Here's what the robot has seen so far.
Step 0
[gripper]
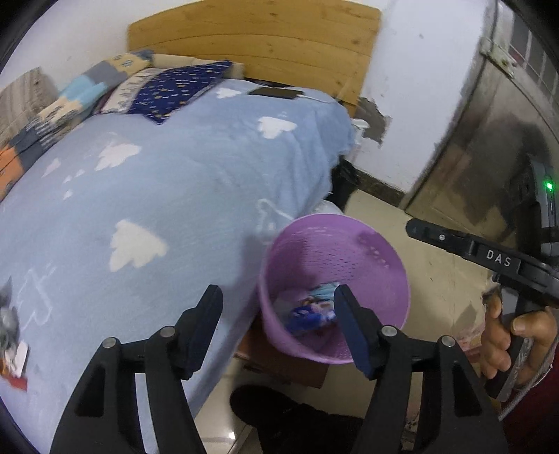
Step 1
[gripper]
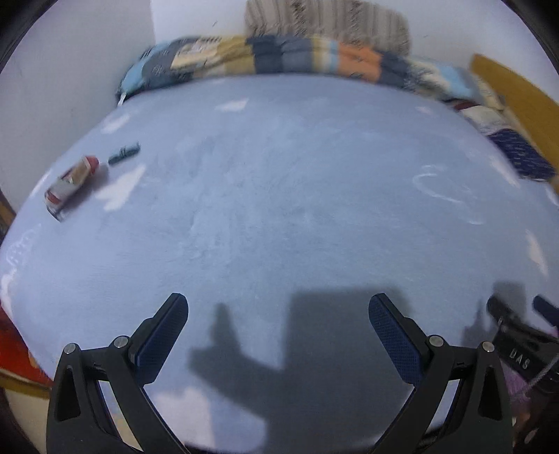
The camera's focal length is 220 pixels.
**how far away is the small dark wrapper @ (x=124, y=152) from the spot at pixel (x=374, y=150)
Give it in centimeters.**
44

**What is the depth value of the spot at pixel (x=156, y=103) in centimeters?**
53

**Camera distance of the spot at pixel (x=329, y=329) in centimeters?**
14

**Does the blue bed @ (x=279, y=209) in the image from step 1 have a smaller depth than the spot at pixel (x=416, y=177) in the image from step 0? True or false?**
true

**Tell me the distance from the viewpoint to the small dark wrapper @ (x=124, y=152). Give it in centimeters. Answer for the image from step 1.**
31

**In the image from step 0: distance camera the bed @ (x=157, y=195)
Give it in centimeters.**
30

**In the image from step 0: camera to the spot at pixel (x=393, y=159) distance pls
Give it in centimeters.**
74

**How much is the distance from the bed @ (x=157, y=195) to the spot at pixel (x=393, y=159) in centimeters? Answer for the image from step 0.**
83

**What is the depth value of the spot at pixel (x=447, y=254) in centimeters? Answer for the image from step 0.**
77

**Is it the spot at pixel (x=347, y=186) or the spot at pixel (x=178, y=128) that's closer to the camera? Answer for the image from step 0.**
spot at pixel (x=178, y=128)

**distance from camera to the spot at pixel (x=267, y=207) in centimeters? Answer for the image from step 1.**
22

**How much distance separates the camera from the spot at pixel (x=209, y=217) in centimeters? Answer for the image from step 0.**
29

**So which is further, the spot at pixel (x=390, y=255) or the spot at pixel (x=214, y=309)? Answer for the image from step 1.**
spot at pixel (x=390, y=255)

